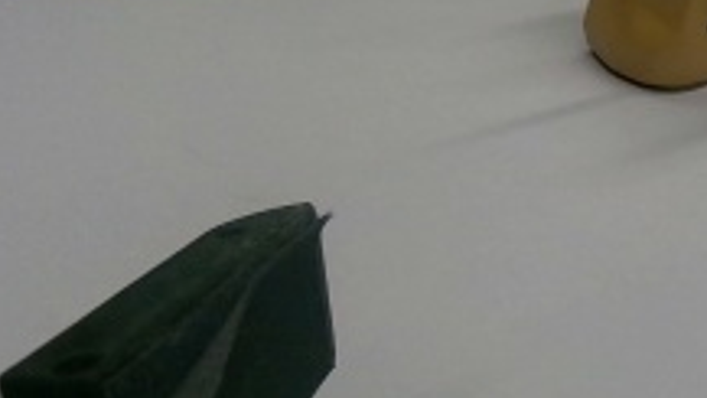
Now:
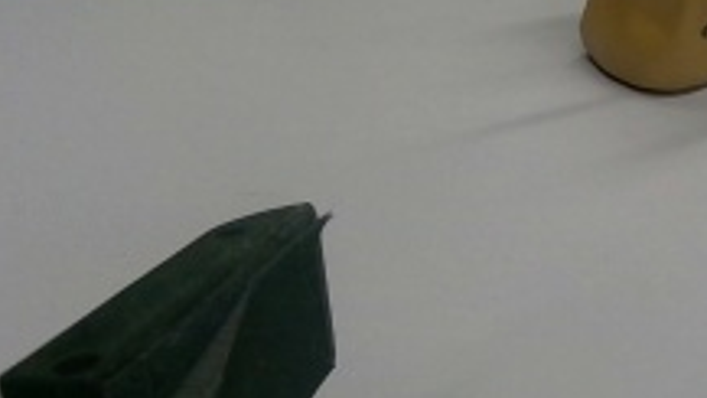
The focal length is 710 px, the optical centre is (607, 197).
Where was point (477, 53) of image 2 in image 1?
[480, 52]
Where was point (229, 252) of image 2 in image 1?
on the gripper
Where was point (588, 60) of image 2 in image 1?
[592, 57]
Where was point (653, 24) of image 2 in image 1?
[657, 19]
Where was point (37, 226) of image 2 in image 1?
[35, 235]
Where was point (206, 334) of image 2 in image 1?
on the gripper
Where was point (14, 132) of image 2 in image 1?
[14, 138]
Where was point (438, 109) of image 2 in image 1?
[440, 109]
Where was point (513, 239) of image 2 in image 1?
[515, 242]
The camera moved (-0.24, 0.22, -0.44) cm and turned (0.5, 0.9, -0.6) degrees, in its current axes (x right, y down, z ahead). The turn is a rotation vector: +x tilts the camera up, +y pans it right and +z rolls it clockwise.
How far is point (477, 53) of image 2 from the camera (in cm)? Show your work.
Match in image 1: (480, 52)
Lens distortion: small
With the camera's turn undone = (480, 52) rotated by (-0.5, -0.9, 0.6) degrees = (470, 57)
Disparity in x = 470 − 477 = -7 px, too small to triangulate
Depth ≈ 33.5 cm
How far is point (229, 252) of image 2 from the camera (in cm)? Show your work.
Match in image 1: it moves with the camera, so can't triangulate
Depth ≈ 7.2 cm
